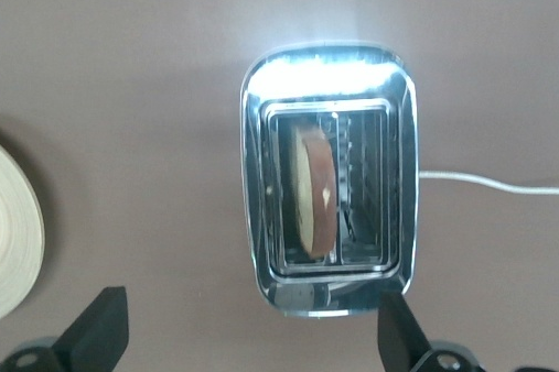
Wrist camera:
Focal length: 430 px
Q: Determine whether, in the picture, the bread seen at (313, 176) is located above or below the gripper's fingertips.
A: above
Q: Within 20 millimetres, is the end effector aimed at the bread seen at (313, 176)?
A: no
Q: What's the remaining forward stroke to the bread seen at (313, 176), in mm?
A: 163 millimetres
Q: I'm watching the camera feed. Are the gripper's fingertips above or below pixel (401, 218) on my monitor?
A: below
